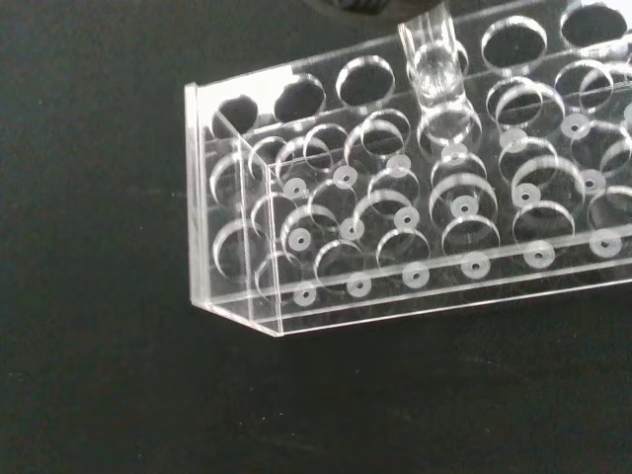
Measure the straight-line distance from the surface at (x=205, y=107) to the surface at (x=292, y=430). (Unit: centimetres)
Straight line: 13.0 cm.
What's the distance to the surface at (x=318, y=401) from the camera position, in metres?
The depth is 0.243 m.
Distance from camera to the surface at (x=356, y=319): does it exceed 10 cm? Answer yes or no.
Yes.
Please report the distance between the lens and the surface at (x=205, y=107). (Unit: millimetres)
It's 218 mm away.
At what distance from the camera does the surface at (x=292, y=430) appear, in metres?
I'd say 0.243 m.
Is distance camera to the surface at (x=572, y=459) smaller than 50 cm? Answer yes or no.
Yes.
